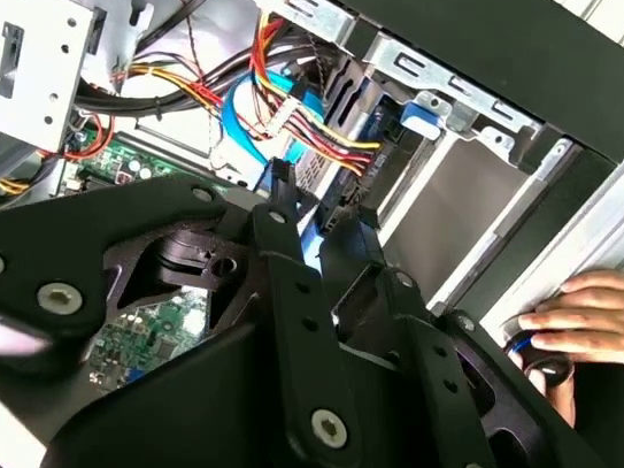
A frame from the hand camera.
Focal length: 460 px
Which is farther from the spot the photo was taken from, the point at (537, 376) or the point at (345, 127)? Tell me briefly.
Answer: My answer is the point at (537, 376).
Which is farther from the spot the photo was taken from, the point at (263, 273) or the point at (166, 108)? Tell me briefly.
Answer: My answer is the point at (166, 108).
Which is farther from the spot the photo was taken from, the point at (121, 138) or the point at (270, 270)? Tell me briefly.
Answer: My answer is the point at (121, 138).
Please report the distance between the lens and the point at (485, 230). Roughly is fine. Tell me briefly.
Answer: The depth is 22 cm.
